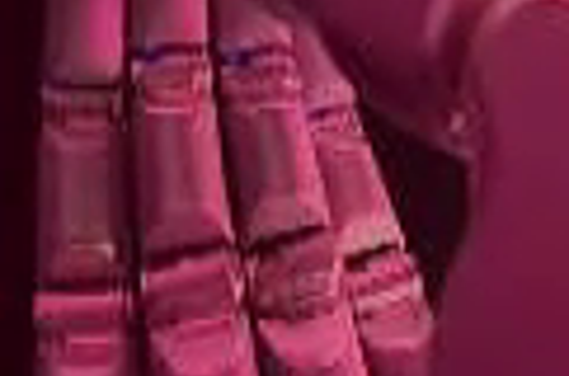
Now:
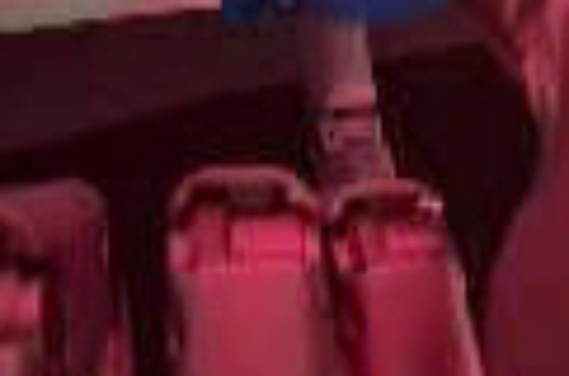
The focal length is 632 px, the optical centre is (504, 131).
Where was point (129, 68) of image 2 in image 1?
out of view
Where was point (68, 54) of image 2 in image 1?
out of view
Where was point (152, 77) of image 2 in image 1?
out of view
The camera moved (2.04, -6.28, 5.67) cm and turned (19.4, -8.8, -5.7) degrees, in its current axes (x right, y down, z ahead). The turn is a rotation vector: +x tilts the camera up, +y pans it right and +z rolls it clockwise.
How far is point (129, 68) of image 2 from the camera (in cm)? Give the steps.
Match in image 1: out of view, so can't triangulate
Depth by eye ~ 19.6 cm
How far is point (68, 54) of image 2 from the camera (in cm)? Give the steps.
Match in image 1: out of view, so can't triangulate
Depth by eye ~ 16.4 cm
